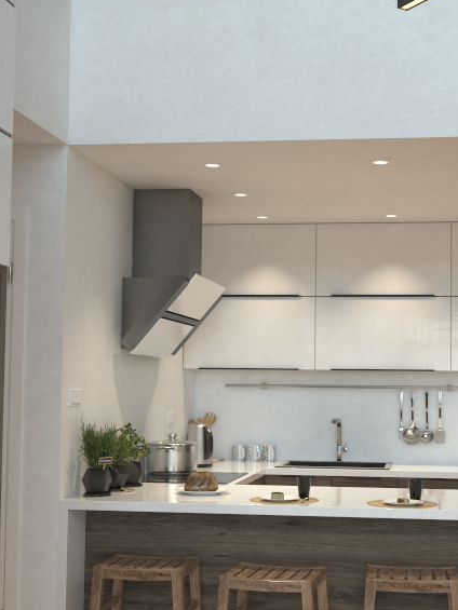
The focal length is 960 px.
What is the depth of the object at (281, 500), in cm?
417.8
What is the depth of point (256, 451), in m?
6.34
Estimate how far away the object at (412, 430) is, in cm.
630.3
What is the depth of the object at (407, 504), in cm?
412.0
